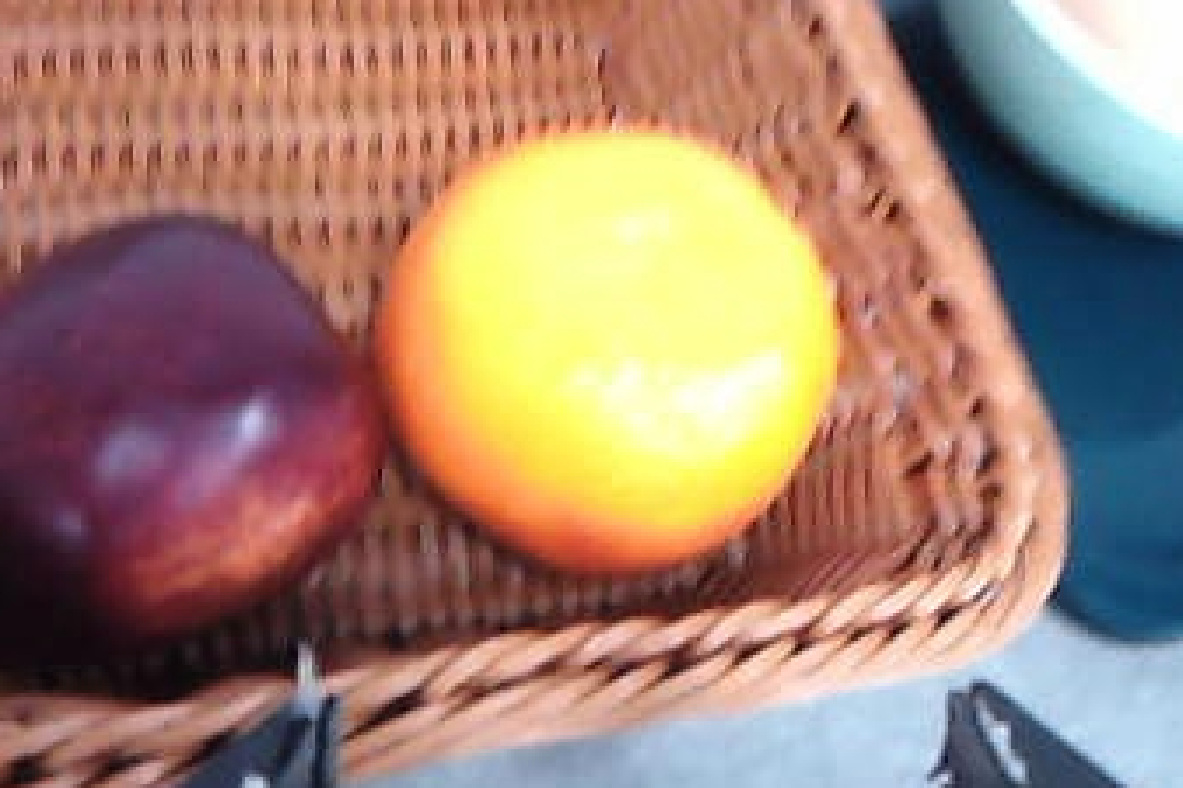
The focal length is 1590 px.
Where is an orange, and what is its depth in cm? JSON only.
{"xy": [607, 320], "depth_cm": 24.5}
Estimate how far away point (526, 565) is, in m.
0.284
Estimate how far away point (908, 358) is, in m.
0.279
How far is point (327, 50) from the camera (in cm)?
33.4
